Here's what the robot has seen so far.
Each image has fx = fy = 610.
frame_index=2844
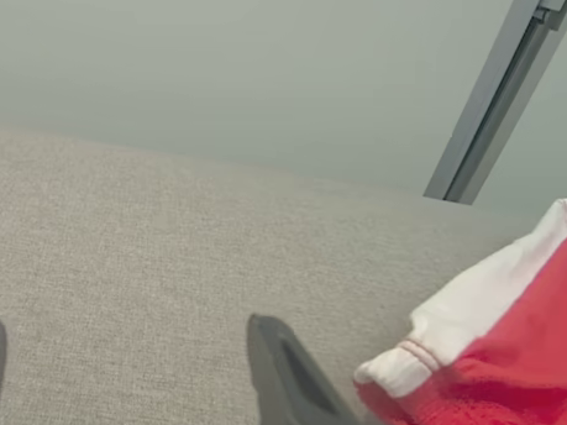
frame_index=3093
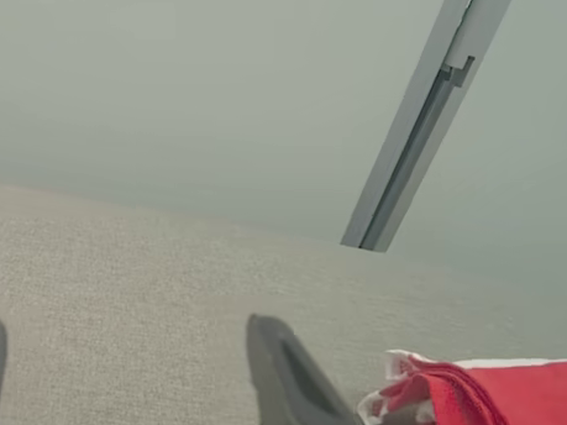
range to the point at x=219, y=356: 305 mm
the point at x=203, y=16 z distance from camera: 696 mm
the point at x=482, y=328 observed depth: 440 mm
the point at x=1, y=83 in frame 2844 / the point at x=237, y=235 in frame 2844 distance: 475 mm
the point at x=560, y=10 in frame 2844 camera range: 781 mm
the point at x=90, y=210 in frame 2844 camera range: 338 mm
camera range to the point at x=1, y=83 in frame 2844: 683 mm
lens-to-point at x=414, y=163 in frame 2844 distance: 832 mm
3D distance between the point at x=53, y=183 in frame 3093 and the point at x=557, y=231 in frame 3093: 681 mm
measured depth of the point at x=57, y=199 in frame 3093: 446 mm
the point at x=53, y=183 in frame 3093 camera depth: 726 mm
